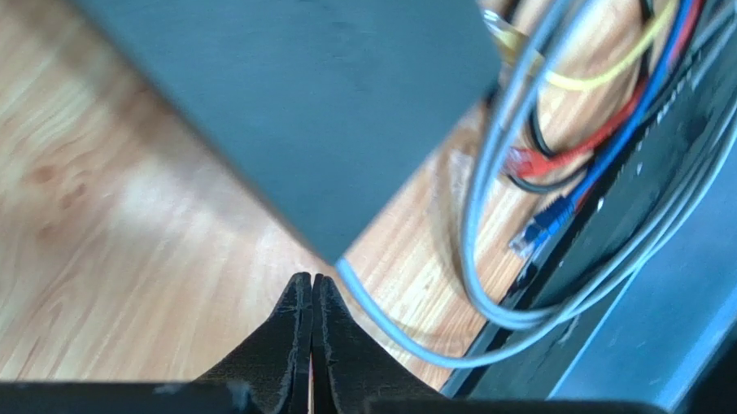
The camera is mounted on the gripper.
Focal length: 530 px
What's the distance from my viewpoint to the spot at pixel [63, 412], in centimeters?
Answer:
About 3.0 centimeters from the camera.
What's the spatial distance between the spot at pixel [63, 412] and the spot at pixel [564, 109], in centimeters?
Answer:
The distance is about 31.1 centimeters.
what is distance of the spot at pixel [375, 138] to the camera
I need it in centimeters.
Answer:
Estimated at 17.7 centimeters.
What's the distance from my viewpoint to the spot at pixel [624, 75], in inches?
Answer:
Estimated at 13.0 inches.
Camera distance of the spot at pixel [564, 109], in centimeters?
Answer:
Roughly 30.6 centimeters.
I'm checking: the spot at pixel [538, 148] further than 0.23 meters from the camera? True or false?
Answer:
true
